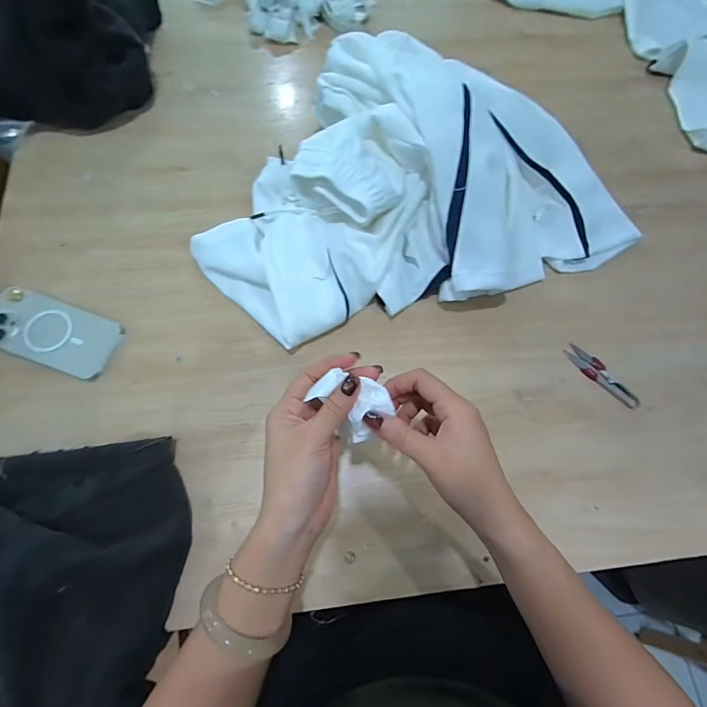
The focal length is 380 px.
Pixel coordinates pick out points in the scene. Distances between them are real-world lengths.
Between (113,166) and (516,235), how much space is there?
57.6 cm

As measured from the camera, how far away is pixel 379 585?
39.6 cm

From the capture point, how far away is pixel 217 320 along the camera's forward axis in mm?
487

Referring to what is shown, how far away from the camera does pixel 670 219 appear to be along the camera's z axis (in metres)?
0.550

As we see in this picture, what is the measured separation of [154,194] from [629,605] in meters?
1.530

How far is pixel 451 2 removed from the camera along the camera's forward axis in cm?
69.9

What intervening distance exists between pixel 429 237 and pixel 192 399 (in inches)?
14.06

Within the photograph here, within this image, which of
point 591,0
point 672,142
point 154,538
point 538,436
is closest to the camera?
point 154,538

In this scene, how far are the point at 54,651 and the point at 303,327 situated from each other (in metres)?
0.373

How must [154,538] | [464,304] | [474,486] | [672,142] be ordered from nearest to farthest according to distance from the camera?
[474,486] → [154,538] → [464,304] → [672,142]

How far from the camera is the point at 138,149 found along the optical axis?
1.849 feet

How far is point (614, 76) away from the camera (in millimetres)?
665

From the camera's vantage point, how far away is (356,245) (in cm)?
46.8

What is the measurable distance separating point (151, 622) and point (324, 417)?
0.933 feet

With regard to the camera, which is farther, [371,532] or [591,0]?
[591,0]

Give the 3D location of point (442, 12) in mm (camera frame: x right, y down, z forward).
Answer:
(163, -624, 697)

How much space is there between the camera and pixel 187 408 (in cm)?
45.4

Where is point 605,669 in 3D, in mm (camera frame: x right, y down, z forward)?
(173, 217, 261)

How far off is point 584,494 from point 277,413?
0.373 meters

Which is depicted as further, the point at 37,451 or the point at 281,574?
the point at 37,451

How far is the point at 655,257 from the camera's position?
0.538 meters

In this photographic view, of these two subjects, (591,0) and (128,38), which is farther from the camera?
(591,0)

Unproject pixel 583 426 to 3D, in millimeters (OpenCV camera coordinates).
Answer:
(281, 89, 464)
